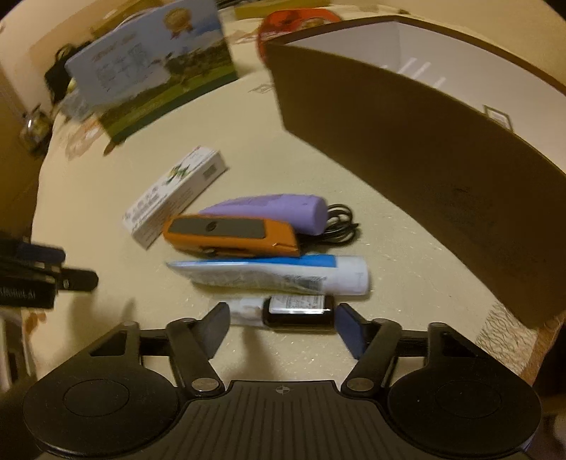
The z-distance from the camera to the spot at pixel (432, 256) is 186 millimeters.
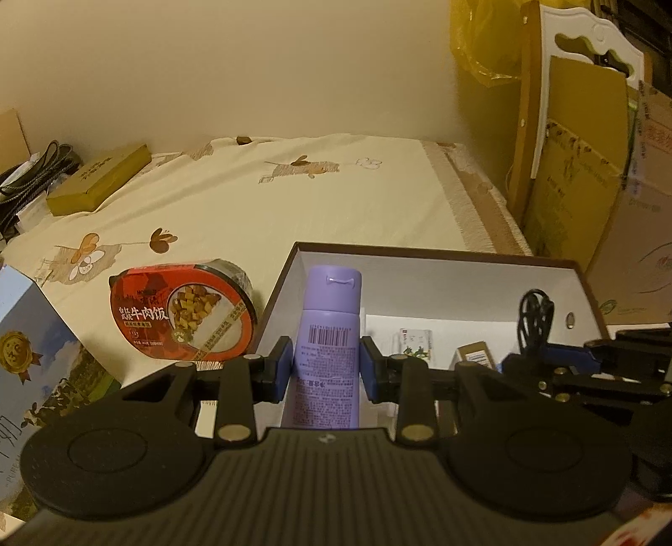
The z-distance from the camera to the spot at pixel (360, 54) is 735 millimeters.
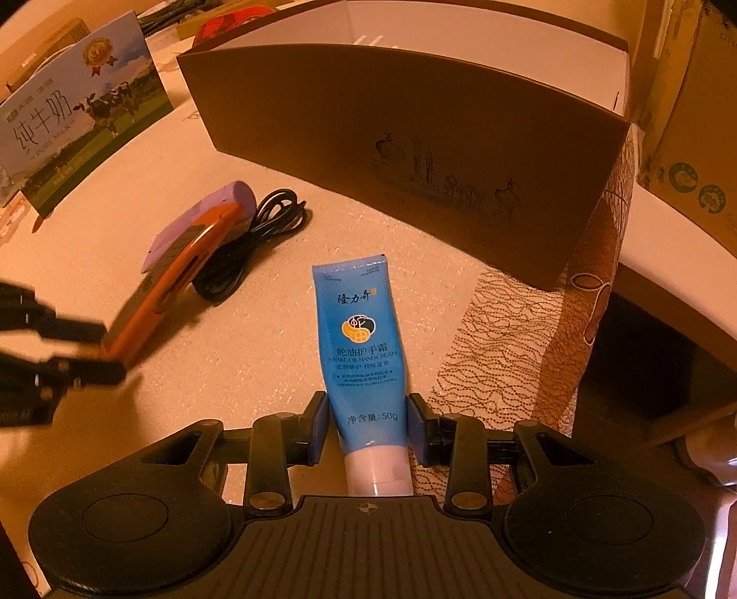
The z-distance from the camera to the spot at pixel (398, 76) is 130 millimeters.
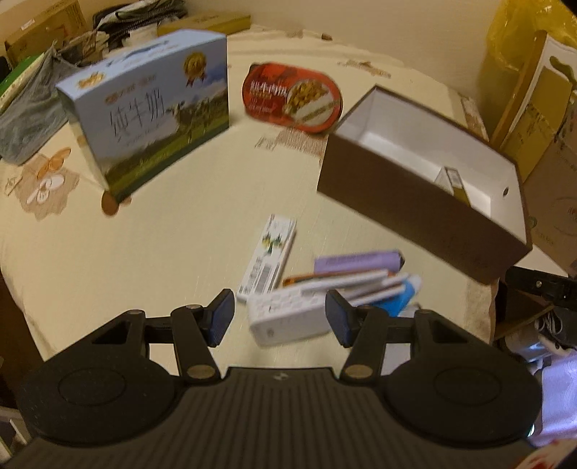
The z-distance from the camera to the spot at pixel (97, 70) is 274 millimeters.
